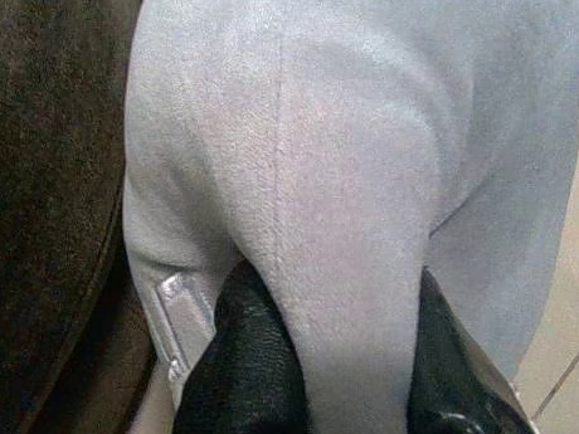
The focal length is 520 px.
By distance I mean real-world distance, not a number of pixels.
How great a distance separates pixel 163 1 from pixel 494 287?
105 mm

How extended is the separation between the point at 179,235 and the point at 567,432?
476mm

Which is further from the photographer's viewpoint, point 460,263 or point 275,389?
point 460,263

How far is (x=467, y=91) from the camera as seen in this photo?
0.330 ft

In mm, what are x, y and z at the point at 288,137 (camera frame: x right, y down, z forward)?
(0, -11, 71)

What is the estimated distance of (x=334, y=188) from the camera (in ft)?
0.225

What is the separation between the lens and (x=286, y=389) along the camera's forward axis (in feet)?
0.200

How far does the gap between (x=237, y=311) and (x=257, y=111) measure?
28 millimetres

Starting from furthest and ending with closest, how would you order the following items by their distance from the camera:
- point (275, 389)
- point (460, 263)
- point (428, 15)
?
point (460, 263)
point (428, 15)
point (275, 389)

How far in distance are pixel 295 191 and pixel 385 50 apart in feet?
0.107

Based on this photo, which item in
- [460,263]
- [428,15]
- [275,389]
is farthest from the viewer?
[460,263]

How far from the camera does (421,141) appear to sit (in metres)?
0.080

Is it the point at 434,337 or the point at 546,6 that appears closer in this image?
the point at 434,337

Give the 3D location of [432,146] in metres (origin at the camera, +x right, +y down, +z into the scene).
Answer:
(0.022, -0.011, 0.083)

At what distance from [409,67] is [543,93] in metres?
0.058

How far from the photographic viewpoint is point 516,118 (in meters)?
0.120

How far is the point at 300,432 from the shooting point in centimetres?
6.1

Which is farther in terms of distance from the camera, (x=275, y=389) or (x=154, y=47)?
(x=154, y=47)

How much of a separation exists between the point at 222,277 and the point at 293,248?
0.151ft

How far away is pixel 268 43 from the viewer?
3.19 inches

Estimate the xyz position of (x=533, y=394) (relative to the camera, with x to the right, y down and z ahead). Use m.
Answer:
(0.211, 0.154, 0.443)

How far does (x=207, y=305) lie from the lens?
0.114 meters

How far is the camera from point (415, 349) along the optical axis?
0.214ft
